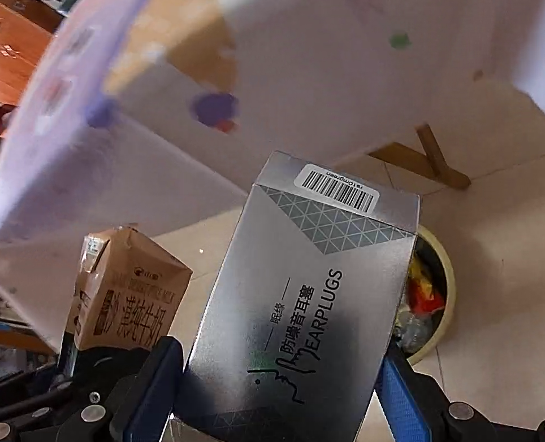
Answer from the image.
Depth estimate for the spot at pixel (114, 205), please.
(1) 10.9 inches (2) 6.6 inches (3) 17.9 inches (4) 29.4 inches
1

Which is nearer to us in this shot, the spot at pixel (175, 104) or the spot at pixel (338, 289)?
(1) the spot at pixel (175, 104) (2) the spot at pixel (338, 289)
2

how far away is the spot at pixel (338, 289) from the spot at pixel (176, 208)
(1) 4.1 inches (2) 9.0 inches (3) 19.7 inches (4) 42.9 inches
2

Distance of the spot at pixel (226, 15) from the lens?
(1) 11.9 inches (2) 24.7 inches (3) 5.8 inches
3

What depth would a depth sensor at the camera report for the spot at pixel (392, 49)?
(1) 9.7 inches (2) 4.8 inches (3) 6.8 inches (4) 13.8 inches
3

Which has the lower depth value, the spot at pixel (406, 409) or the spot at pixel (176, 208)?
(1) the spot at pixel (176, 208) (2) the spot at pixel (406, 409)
2

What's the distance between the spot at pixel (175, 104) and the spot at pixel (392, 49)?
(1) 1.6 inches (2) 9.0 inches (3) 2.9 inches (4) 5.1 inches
4

